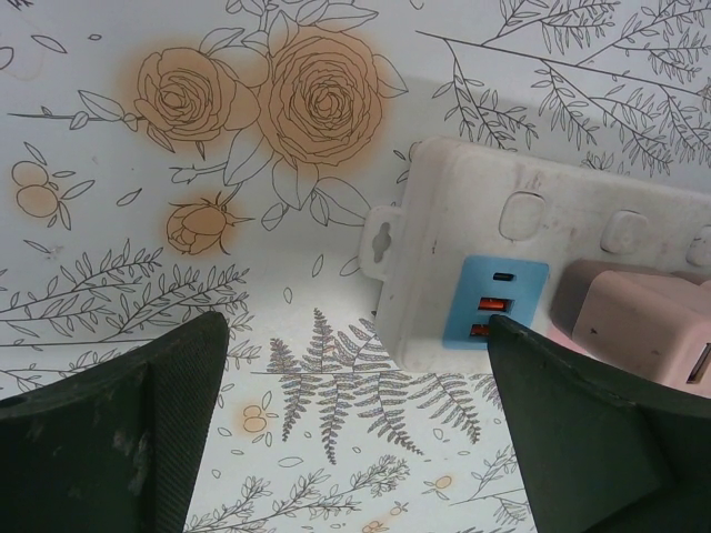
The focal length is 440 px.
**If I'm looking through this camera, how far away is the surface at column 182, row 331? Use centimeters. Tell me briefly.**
Depth: 12.2 centimeters.

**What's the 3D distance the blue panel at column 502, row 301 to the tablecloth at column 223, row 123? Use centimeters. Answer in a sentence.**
The distance is about 10.8 centimeters.

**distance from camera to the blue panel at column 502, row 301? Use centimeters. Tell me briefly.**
14.9 centimeters, roughly.

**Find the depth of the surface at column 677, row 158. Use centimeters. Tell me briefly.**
About 18.6 centimeters.

